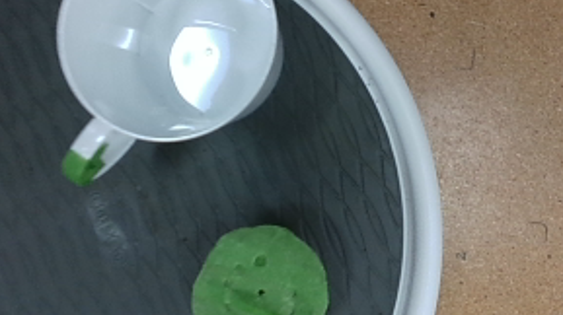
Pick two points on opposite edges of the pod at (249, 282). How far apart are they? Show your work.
Actual size: about 5.1 cm
Edge pixels: (195, 282), (326, 282)
Size in the image = 326 - 195 = 131 px
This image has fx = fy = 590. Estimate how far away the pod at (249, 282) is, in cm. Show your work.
Distance = focal length * actual size / size in the image = 590 * 5.1 / 131 = 23.0 cm
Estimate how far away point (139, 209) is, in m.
0.277
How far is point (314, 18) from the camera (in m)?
0.276
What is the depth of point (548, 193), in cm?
44.1
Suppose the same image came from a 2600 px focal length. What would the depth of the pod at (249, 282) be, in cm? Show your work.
Distance = focal length * actual size / size in the image = 2600 * 5.1 / 131 = 101.2 cm
